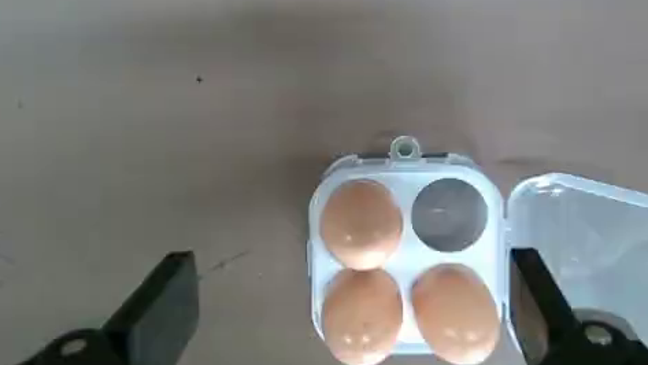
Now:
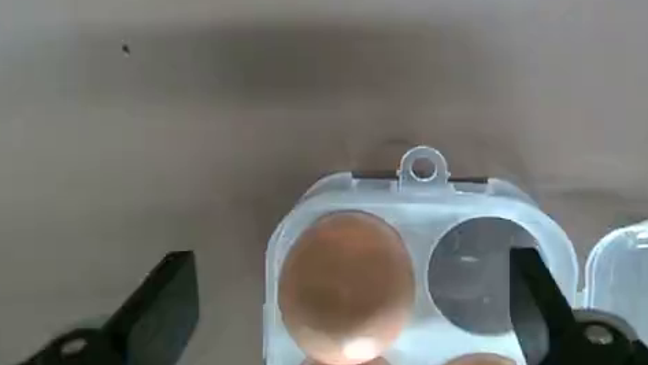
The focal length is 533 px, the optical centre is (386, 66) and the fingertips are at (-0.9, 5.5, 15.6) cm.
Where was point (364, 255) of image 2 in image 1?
[370, 206]
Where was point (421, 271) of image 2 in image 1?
[406, 214]
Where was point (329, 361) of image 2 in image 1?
[354, 268]
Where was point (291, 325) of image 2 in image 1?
[330, 248]
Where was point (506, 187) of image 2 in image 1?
[458, 158]
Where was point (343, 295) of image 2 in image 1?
[358, 231]
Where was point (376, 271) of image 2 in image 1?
[378, 215]
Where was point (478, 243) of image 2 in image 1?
[442, 195]
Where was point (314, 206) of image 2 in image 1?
[336, 178]
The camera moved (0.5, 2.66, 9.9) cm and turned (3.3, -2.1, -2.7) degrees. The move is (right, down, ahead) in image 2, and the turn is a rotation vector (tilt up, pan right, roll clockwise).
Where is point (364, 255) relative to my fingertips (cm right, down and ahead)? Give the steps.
Match in image 1: (370, 206)
Lens distortion: small
With the camera's turn undone = (370, 206) rotated by (-3.3, 2.1, 2.7) degrees = (382, 239)
Disparity in x = 382 - 364 = 18 px
Pixels from centre = 382 - 386 = -4 px
Depth = (focal length · move right - pixels from centre · move ahead) / disparity = (533 · 0.5 - (-4) · 9.9) / 18 = (266.5 - (-39.6)) / 18 = 306.1 / 18 = 17.0 cm
Right of the camera = (x - centre x) · depth / focal length = (364 - 386) · 17.0 / 533 = -0.7 cm
Down from the camera = (y - centre y) · depth / focal length = (255 - 66) · 17.0 / 533 = 6.0 cm
From the fingertips = (right, down, depth) - fingertips = (-0.7, 6.0, 17.0) - (-0.9, 5.5, 15.6) = (0.2, 0.5, 1.4) cm
Between the fingers? maybe
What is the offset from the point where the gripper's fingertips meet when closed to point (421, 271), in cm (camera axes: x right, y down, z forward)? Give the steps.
Match in image 1: (406, 214)
Lens distortion: small
With the camera's turn undone = (406, 214) rotated by (-3.3, 2.1, 2.7) degrees = (418, 249)
Disparity in y = 249 - 271 = -22 px
Pixels from centre = 249 - 66 = 183 px
Depth = (focal length · move down - pixels from centre · move ahead) / disparity = (533 · 2.66 - 183 · 9.9) / (-22) = (1417.78 - 1811.7) / (-22) = -393.92 / (-22) = 17.9 cm
Right of the camera = (x - centre x) · depth / focal length = (421 - 386) · 17.9 / 533 = 1.2 cm
Down from the camera = (y - centre y) · depth / focal length = (271 - 66) · 17.9 / 533 = 6.9 cm
From the fingertips = (right, down, depth) - fingertips = (1.2, 6.9, 17.9) - (-0.9, 5.5, 15.6) = (2.1, 1.4, 2.3) cm
Between the fingers? no
